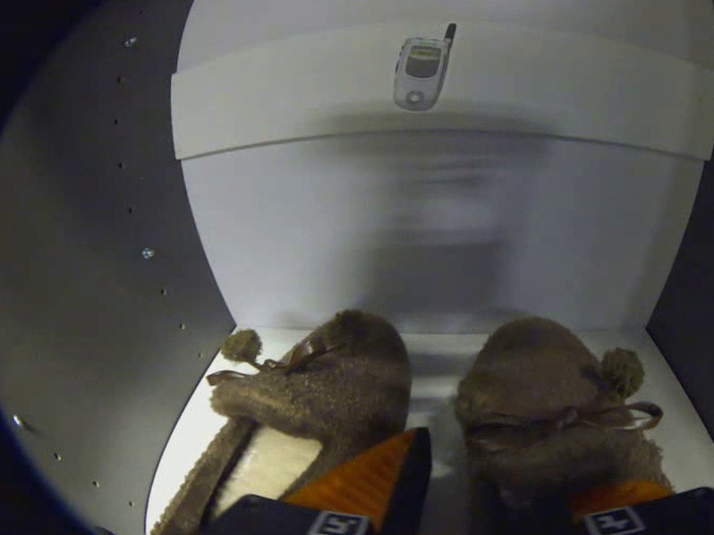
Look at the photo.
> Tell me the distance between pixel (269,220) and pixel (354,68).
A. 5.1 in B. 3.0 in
A
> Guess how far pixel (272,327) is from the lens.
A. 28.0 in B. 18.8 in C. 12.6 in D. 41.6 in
C
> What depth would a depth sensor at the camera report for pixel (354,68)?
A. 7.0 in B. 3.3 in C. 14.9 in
A
